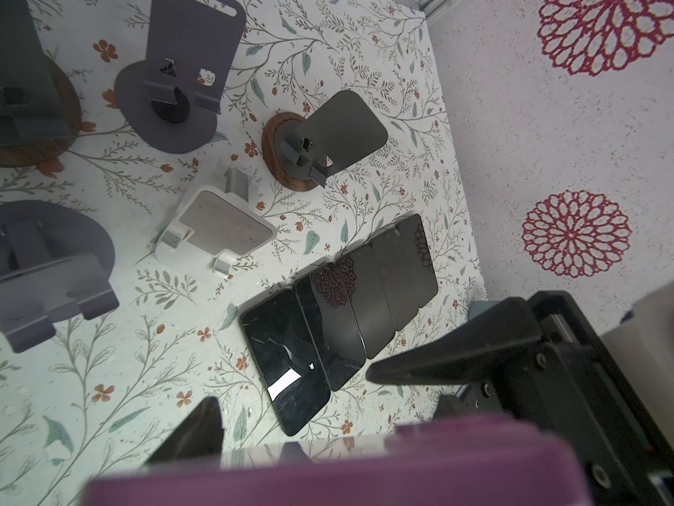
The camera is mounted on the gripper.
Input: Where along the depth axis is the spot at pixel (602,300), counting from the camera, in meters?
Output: It's roughly 0.584 meters from the lens.
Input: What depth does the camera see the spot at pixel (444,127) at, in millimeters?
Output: 616 millimeters or so.
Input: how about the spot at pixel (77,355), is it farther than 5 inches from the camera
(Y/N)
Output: Y.
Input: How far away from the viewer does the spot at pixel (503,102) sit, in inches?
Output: I'd say 23.8 inches.
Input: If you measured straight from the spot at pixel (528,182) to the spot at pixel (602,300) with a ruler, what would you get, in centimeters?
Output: That's roughly 26.7 centimeters.
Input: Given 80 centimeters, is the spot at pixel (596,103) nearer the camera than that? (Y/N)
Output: Y.
